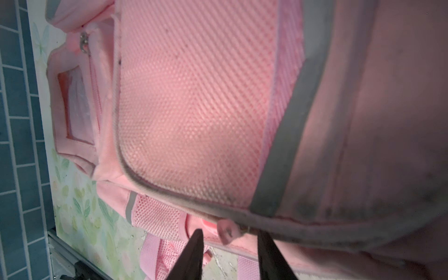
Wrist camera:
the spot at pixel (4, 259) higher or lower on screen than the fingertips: Lower.
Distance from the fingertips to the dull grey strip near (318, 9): 11.0 centimeters.
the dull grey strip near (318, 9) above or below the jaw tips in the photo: Above.
